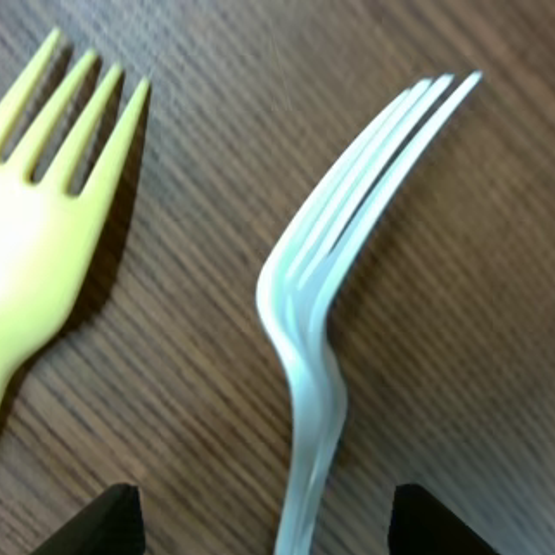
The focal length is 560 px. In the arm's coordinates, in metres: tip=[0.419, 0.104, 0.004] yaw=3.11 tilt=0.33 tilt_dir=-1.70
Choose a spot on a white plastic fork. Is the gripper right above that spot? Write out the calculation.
White plastic fork: pixel (315, 251)
Going straight down, the gripper lands at: (264, 472)
Offset right in the picture ≈ 0.009 m
Offset up in the picture ≈ 0.043 m
Picture right, in the arm's axes = (cos(yaw), sin(yaw)) = (cos(3.11), sin(3.11)) = (-1.000, 0.032)
Picture up, in the arm's axes = (-sin(yaw), cos(yaw)) = (-0.032, -1.000)
Move = offset right × picture right + offset up × picture up = 0.009 × (-1.000, 0.032) + 0.043 × (-0.032, -1.000) = (-0.010, -0.043) m
New position = tip + move = (0.419, 0.104) + (-0.010, -0.043) = (0.409, 0.061) m
Length of the move = √((-0.010)² + (-0.043)²) = 0.044 m
Lined up (within 0.02 m)? 0.044 ≥ 0.02, so no
